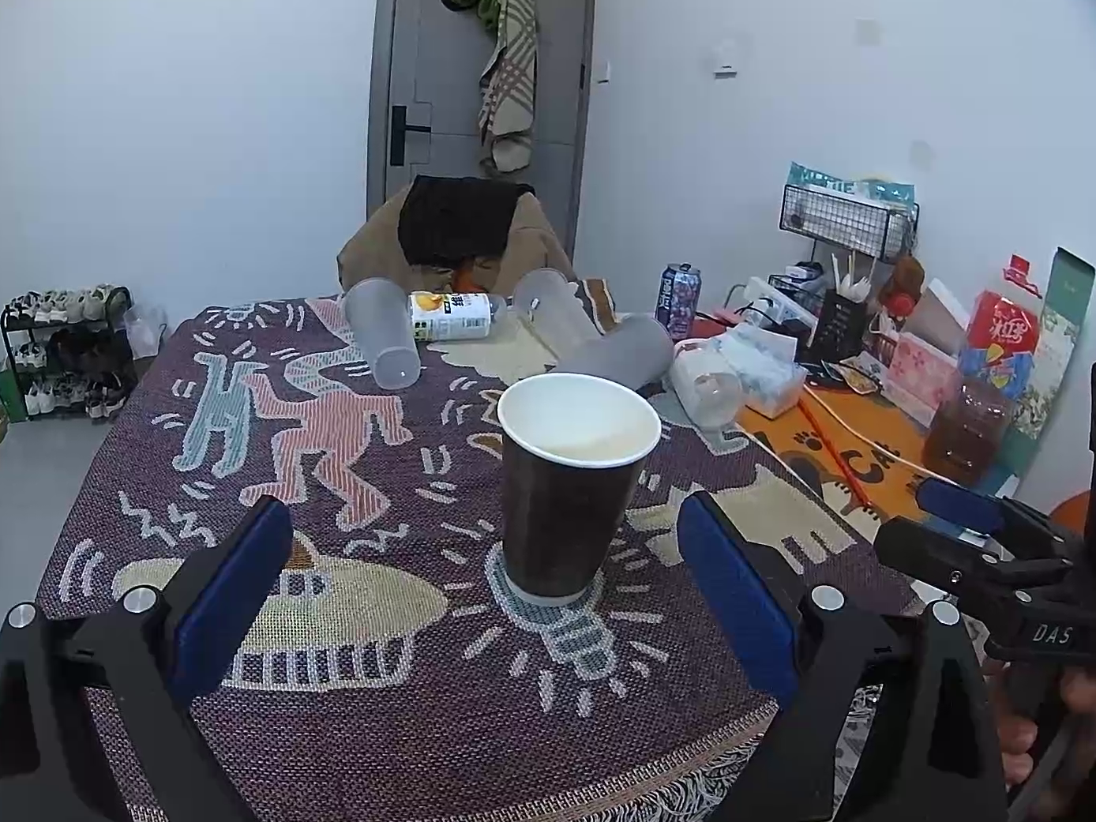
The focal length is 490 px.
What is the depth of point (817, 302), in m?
0.76
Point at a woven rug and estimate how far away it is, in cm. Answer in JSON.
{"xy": [405, 720], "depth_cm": 20.7}
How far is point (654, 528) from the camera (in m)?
0.35
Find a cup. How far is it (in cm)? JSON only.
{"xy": [581, 439], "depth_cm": 27.9}
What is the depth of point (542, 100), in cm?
175.9
